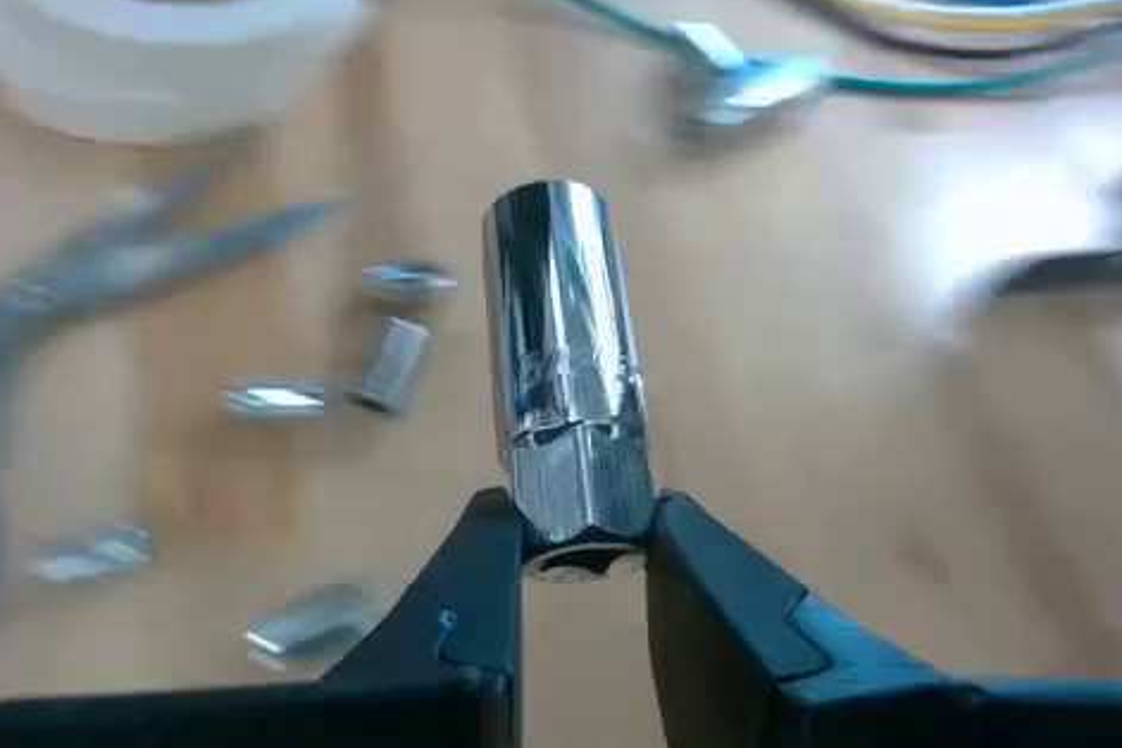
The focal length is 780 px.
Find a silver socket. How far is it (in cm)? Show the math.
Pixel: (558, 368)
Endpoints: (494, 386), (638, 371)
Size in pixels = √((638 − 494)² + (386 − 371)²) = 145 px
Physical size ≈ 2.0 cm
Depth = focal length × physical size ÷ size in pixels = 780 × 2.0 ÷ 145 = 10.8 cm
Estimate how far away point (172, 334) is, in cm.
22.2
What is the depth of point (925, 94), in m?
0.329
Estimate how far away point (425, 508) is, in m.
0.211
